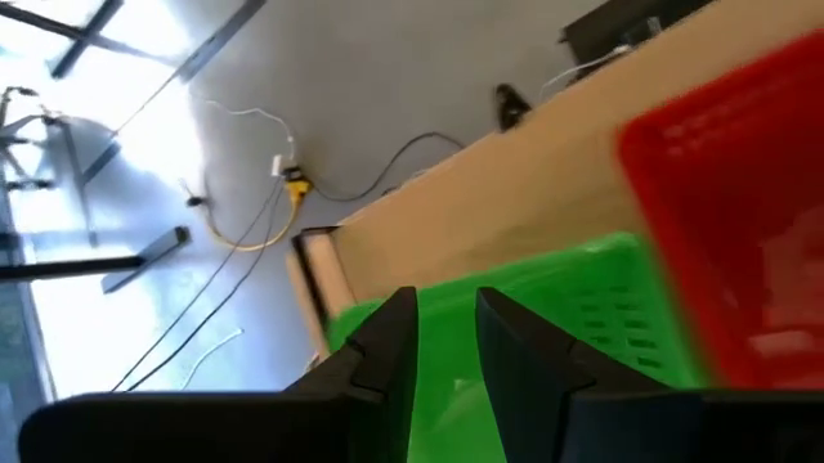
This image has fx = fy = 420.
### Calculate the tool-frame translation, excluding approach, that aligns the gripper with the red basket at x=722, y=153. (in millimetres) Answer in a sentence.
The sideways and vertical offset from the gripper's axis to the red basket at x=722, y=153 is 128 millimetres right and 26 millimetres up.

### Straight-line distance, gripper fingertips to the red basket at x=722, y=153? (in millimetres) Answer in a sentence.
The gap from the gripper tips to the red basket at x=722, y=153 is around 160 millimetres.

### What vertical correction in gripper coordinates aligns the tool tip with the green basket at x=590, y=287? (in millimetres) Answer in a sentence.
For the arm to point straight at the green basket at x=590, y=287, its up/down shift in the gripper's own frame is 23 millimetres down.

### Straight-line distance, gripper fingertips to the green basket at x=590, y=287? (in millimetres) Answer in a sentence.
The gap from the gripper tips to the green basket at x=590, y=287 is around 88 millimetres.

